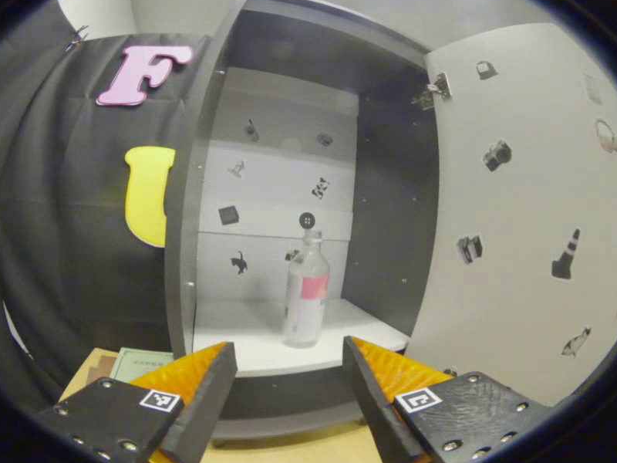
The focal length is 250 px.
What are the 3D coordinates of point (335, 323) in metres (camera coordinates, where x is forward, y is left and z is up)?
(0.472, -0.057, -0.214)

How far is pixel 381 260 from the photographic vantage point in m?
0.515

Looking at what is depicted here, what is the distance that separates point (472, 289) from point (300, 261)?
10.45 inches

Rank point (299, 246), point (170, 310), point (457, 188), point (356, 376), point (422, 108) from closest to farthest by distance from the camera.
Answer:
1. point (356, 376)
2. point (170, 310)
3. point (457, 188)
4. point (422, 108)
5. point (299, 246)

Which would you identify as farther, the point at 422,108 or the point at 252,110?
the point at 252,110

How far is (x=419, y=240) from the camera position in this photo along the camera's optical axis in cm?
41.4

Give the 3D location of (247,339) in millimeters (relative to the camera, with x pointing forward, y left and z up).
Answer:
(370, 98, -209)

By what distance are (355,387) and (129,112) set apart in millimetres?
917

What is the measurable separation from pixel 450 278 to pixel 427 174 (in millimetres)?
208

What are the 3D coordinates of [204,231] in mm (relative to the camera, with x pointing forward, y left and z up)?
(500, 224, -3)

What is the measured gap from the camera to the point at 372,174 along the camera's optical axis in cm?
56.3

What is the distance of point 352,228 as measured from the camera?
63.9cm

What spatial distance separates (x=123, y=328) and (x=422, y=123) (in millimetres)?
1027

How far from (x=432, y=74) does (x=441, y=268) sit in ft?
1.341

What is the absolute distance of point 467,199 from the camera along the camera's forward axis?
0.313m

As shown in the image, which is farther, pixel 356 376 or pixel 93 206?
pixel 93 206

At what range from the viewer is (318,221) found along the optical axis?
603 mm

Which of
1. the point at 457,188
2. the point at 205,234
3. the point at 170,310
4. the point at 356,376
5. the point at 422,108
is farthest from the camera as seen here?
the point at 205,234

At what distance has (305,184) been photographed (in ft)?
1.919

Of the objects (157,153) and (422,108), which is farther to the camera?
(157,153)

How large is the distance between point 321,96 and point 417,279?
22.32 inches

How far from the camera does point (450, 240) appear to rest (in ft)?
1.131

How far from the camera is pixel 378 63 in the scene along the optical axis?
1.270 ft
